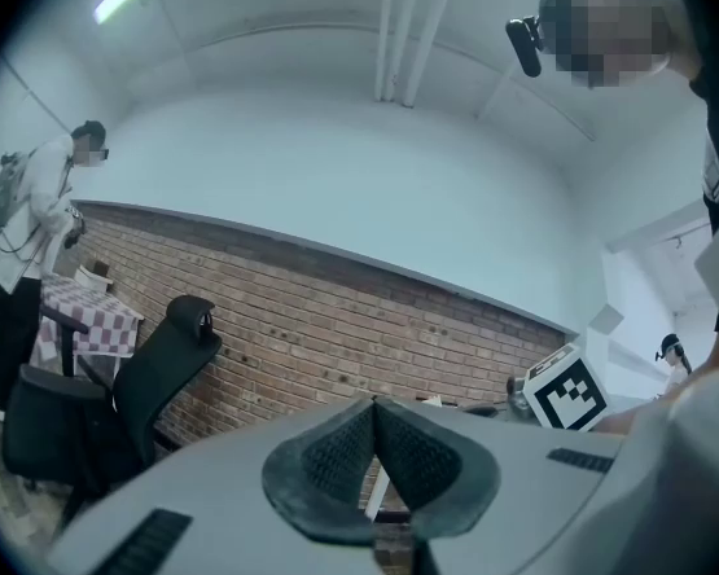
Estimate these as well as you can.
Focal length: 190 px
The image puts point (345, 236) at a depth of 924 mm.
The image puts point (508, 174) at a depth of 1125 mm.
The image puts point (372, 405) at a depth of 95 mm.
